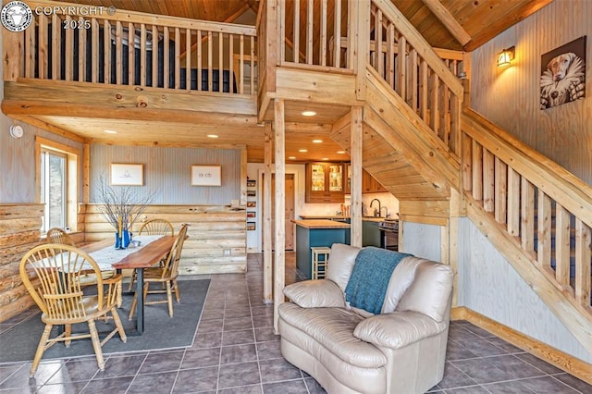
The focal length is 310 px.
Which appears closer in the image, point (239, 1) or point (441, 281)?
point (441, 281)

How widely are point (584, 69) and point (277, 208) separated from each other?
337 cm

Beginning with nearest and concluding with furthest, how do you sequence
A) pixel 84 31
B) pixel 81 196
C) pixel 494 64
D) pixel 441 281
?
pixel 441 281, pixel 84 31, pixel 494 64, pixel 81 196

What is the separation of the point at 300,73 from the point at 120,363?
9.79 feet

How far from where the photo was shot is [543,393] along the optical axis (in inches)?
82.0

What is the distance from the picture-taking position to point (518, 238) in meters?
2.89

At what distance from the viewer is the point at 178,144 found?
215 inches

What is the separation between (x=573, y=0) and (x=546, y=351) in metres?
3.47

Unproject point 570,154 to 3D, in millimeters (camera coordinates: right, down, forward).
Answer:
(2893, -444, 3238)

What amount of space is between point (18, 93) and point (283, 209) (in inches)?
123

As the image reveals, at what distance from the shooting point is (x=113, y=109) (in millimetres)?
3473

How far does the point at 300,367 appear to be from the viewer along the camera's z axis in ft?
7.59

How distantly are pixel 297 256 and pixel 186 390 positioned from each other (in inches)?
156

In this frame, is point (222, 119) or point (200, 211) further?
point (200, 211)

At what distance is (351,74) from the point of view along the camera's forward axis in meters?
3.11

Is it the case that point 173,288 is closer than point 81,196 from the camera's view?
Yes

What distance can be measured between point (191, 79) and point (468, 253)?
3.86 metres

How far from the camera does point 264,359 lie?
8.33ft

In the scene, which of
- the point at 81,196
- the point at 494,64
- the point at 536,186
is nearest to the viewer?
the point at 536,186

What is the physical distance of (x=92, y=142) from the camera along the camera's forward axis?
528 cm

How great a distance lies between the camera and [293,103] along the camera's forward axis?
3094mm

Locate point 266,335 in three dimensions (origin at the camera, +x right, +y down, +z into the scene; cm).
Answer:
(-28, 135, 300)

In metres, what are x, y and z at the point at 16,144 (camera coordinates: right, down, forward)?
(-3.23, -0.60, 3.55)
